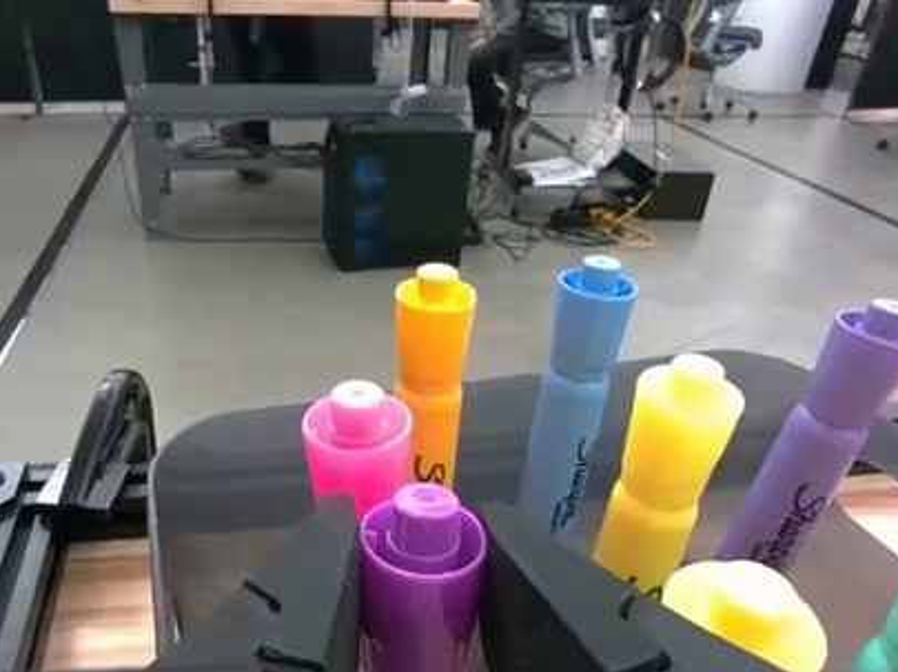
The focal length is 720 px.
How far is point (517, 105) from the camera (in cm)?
316.0
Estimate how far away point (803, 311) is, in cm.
243.5
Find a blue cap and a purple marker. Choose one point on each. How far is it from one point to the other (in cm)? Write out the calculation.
Blue cap: pixel (599, 291), depth ≈ 17.0 cm
Purple marker: pixel (874, 347), depth ≈ 15.5 cm
Difference across the image ≈ 5.7 cm
Depth difference = 17.0 − 15.5 = 1.5 cm
Straight-line distance = √(difference across the image² + depth difference²) = √(5.7² + 1.5²) = 5.9 cm
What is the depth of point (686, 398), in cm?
12.9
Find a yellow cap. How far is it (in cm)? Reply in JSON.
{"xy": [737, 597], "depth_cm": 8.6}
